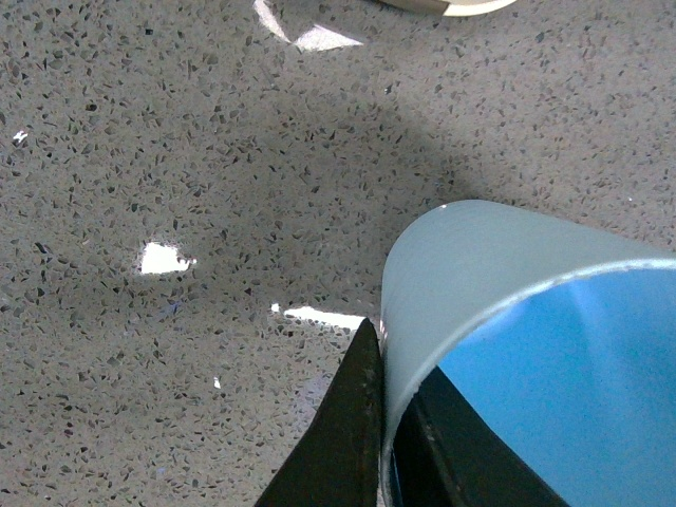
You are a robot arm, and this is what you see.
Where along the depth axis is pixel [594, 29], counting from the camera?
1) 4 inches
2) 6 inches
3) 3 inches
2) 6 inches
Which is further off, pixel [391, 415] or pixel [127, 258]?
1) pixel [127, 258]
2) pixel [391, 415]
1) pixel [127, 258]
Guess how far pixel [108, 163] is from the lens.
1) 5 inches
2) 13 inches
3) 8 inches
1) 5 inches
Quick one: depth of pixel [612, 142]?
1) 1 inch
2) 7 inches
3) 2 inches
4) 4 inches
2) 7 inches
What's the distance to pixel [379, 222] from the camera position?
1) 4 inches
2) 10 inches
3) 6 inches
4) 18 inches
3) 6 inches
